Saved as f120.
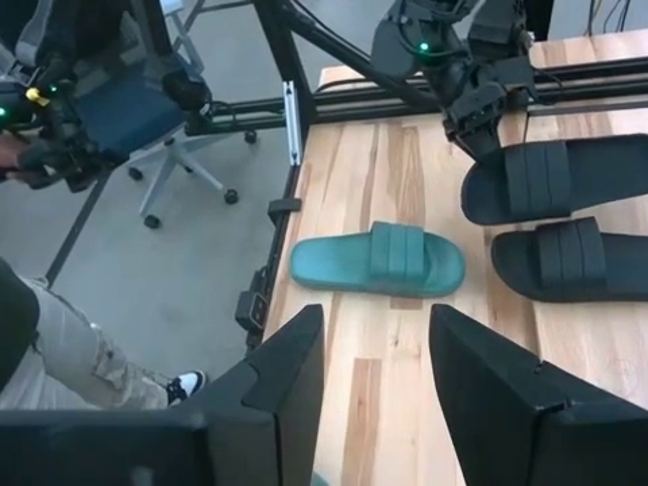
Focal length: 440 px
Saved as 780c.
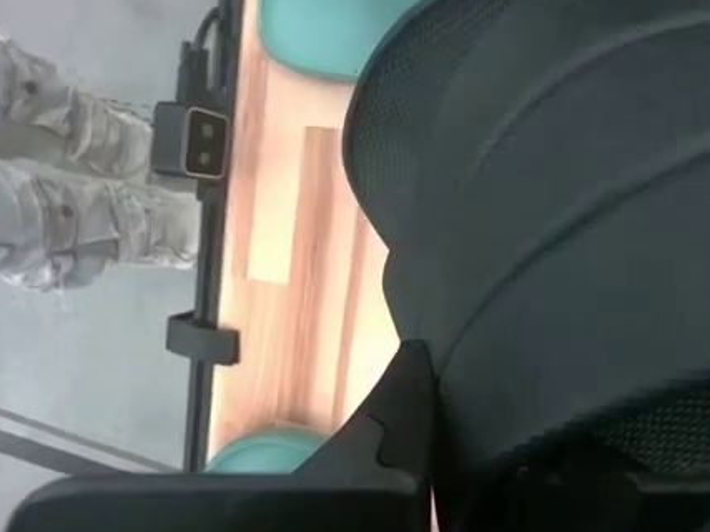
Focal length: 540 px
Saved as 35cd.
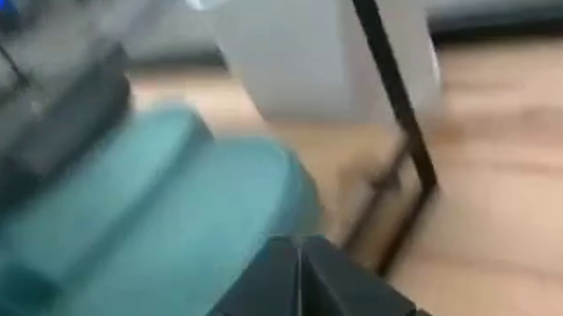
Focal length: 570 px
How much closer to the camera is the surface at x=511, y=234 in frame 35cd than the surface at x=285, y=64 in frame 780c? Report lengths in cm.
6.4

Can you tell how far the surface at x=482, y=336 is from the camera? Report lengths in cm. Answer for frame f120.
8.3

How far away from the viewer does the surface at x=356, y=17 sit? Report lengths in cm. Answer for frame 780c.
32.2

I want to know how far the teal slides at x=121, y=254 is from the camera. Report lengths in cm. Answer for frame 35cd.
27.1

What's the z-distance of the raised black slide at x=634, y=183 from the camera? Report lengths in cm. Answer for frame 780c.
6.9

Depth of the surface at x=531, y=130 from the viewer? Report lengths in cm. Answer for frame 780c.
8.8

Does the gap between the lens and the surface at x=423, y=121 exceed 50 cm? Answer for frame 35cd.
no

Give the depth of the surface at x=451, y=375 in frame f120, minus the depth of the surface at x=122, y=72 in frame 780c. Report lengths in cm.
-135.4

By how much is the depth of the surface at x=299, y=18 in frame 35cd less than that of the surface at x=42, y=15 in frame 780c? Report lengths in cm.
120.5

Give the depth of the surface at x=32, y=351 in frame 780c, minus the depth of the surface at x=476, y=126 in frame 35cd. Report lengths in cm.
117.8

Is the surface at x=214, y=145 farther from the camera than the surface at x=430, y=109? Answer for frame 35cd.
no

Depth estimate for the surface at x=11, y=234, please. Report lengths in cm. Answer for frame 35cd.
32.2

